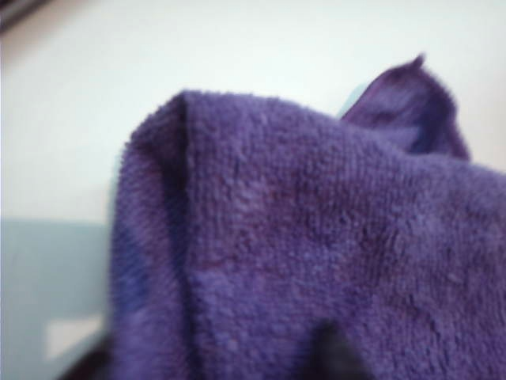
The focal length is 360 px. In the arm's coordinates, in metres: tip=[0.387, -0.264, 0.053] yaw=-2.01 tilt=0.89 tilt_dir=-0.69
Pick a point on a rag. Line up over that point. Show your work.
Rag: pixel (300, 222)
Where the gripper would land: (224, 334)
Offset right in the picture: about 0.018 m
Offset up in the picture: about 0.030 m
Picture right, in the arm's axes = (cos(yaw), sin(yaw)) = (cos(-2.01), sin(-2.01)) = (-0.425, -0.905)
Picture up, in the arm's axes = (-sin(yaw), cos(yaw)) = (0.905, -0.425)
Move = offset right * picture right + offset up * picture up = 0.018 * (-0.425, -0.905) + 0.030 * (0.905, -0.425) = (0.020, -0.029) m
Goal = tip + move = (0.387, -0.264) + (0.020, -0.029) = (0.407, -0.293) m
Distance to move = sqrt(0.020^2 + (-0.029)^2) = 0.035 m
Lined up before moving (within 0.02 m)? 0.035 >= 0.02, so no
